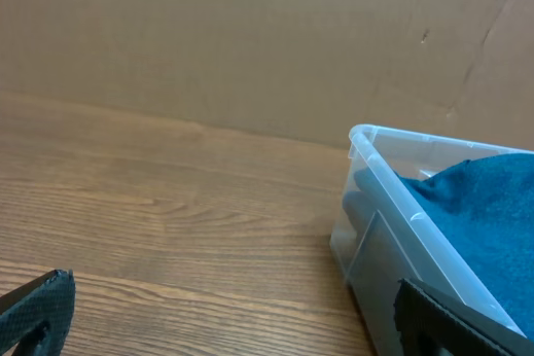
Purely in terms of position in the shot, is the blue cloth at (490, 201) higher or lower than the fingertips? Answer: higher
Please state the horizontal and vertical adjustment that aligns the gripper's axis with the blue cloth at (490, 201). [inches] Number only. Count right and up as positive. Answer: 8.9, -3.1
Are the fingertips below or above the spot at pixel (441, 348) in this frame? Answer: above
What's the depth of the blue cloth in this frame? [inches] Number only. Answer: 11.4
